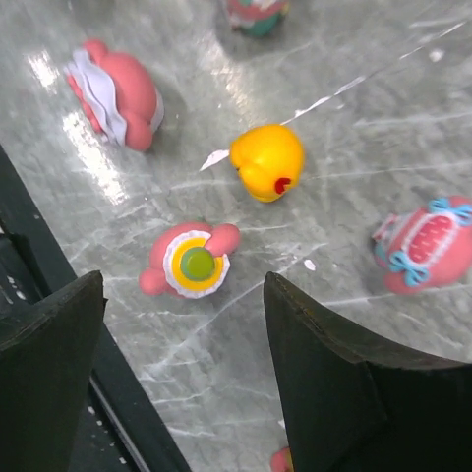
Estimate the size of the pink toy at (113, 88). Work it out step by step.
Physical size ≈ 5.8 cm
Edges: (87, 40), (147, 149)
Apparent size = √((147 − 87)² + (149 − 40)²) = 124 px
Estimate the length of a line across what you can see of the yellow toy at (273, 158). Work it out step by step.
Physical size ≈ 3.5 cm
Edges: (241, 177), (300, 143)
Apparent size = √((300 − 241)² + (177 − 143)²) = 68 px
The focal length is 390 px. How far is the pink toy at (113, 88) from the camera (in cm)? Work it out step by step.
Distance from the camera = focal length × physical size / apparent size = 390 × 5.8 / 124 = 18.2 cm
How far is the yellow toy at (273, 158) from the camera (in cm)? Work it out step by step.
Distance from the camera = focal length × physical size / apparent size = 390 × 3.5 / 68 = 20.1 cm
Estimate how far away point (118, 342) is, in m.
0.25
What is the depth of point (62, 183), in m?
0.24
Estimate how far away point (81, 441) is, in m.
0.26
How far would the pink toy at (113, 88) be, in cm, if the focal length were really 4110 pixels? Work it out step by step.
Distance from the camera = focal length × physical size / apparent size = 4110 × 5.8 / 124 = 192.2 cm
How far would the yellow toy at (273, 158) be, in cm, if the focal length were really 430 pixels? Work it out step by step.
Distance from the camera = focal length × physical size / apparent size = 430 × 3.5 / 68 = 22.1 cm
